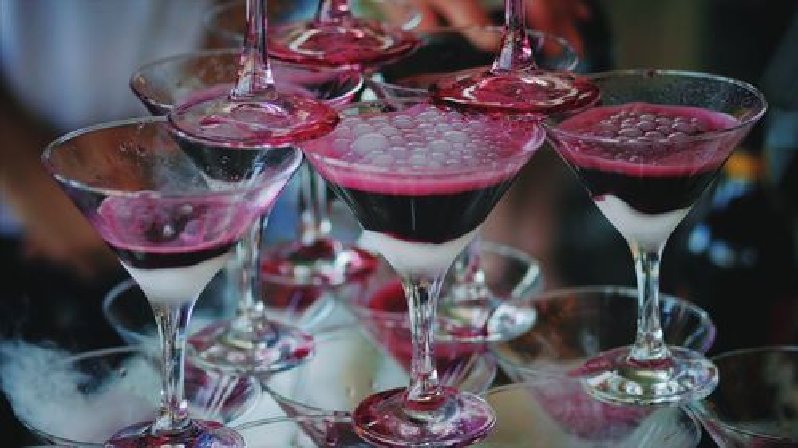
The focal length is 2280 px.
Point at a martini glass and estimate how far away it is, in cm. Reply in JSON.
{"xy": [651, 201], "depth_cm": 104.5}
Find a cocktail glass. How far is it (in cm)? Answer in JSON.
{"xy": [422, 233], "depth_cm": 100.4}
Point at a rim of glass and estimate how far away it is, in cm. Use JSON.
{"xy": [138, 193], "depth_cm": 94.5}
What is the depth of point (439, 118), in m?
1.02
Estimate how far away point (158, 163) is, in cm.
102.0
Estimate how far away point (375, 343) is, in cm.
116.6
